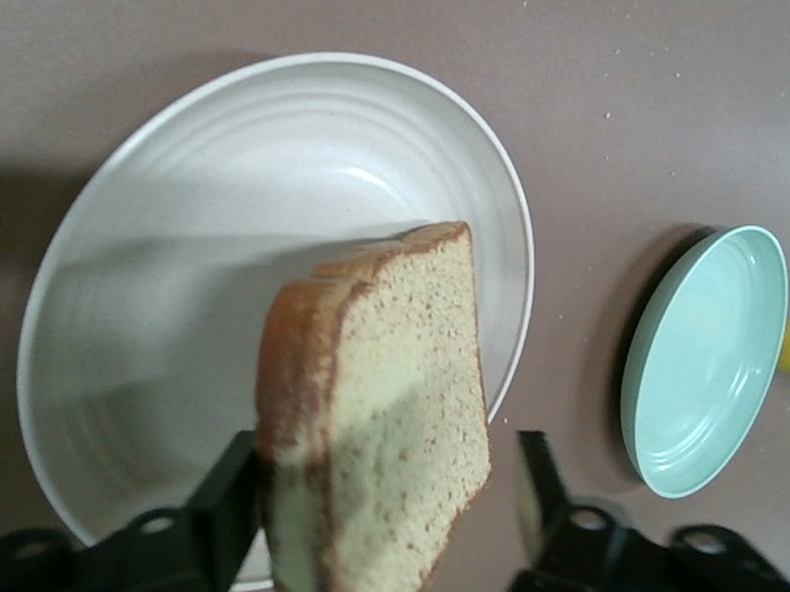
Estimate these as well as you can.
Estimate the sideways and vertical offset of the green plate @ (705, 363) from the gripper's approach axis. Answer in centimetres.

Right 22.6cm, down 7.4cm

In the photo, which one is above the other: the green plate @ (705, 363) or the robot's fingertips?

The green plate @ (705, 363)

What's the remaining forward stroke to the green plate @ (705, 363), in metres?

0.311m

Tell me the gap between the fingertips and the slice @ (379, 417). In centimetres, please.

1.8cm

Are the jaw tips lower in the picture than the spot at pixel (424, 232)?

Yes

